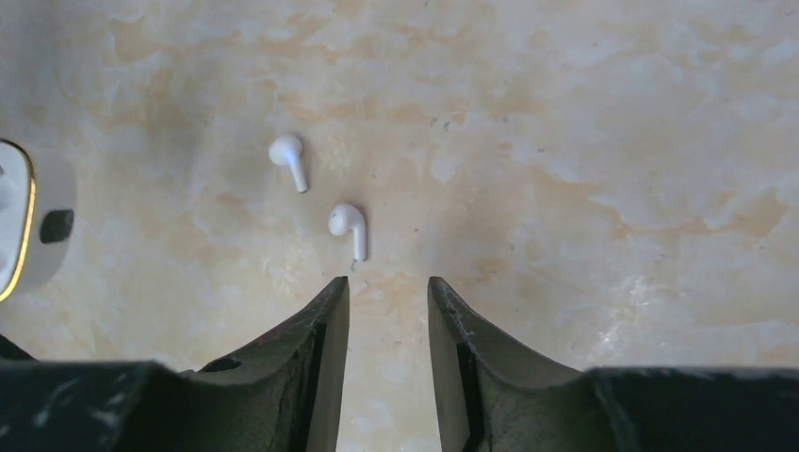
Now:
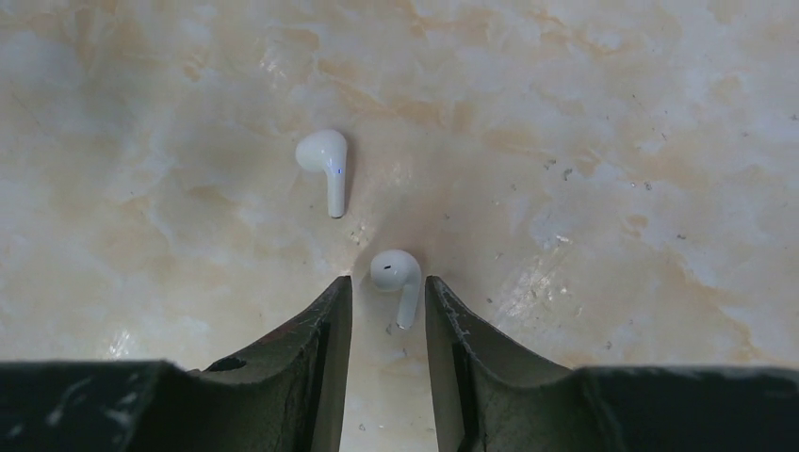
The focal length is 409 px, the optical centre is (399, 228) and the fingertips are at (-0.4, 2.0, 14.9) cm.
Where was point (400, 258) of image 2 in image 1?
[343, 208]
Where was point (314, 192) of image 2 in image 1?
[288, 179]
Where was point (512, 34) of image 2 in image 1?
[388, 45]
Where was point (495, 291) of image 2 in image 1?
[418, 222]
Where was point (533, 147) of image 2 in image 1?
[419, 114]
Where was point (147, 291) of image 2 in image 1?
[199, 273]
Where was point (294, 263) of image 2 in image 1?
[284, 232]
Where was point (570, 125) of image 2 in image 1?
[440, 91]
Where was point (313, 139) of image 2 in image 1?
[277, 143]
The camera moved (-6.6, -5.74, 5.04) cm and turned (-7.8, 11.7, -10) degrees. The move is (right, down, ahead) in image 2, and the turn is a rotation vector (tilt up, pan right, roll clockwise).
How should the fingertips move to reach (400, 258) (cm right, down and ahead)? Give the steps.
Same point in image 1: (343, 208)
Lens distortion: small
Without the rotation = (343, 208) rotated by (7.8, -11.7, 10) degrees = (262, 131)
Disparity in x = 262 − 400 = -138 px
Pixels from centre = 262 − 399 = -137 px
Depth = (focal length × move right − pixels from centre × move ahead) / disparity = (409 × (-6.6) − (-137) × 5.04) / (-138) = (-2699.4 − (-690.48)) / (-138) = -2008.92 / (-138) = 14.6 cm
Right of the camera = (x − centre x) × depth / focal length = (400 − 399) × 14.6 / 409 = 0.0 cm
Down from the camera = (y − centre y) × depth / focal length = (258 − 228) × 14.6 / 409 = 1.1 cm
Offset = (right, down, depth) − fingertips = (0.0, 1.1, 14.6) − (-0.4, 2.0, 14.9) = (0.4, -0.9, -0.3) cm
Between the fingers? maybe
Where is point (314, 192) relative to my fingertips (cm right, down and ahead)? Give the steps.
Same point in image 1: (288, 179)
Lens distortion: small
Without the rotation = (288, 179) rotated by (7.8, -11.7, 10) degrees = (204, 86)
Disparity in x = 204 − 314 = -110 px
Pixels from centre = 204 − 399 = -195 px
Depth = (focal length × move right − pixels from centre × move ahead) / disparity = (409 × (-6.6) − (-195) × 5.04) / (-110) = (-2699.4 − (-982.8)) / (-110) = -1716.6 / (-110) = 15.6 cm
Right of the camera = (x − centre x) × depth / focal length = (314 − 399) × 15.6 / 409 = -3.2 cm
Down from the camera = (y − centre y) × depth / focal length = (192 − 228) × 15.6 / 409 = -1.4 cm
Offset = (right, down, depth) − fingertips = (-3.2, -1.4, 15.6) − (-0.4, 2.0, 14.9) = (-2.8, -3.4, 0.7) cm
Between the fingers? no
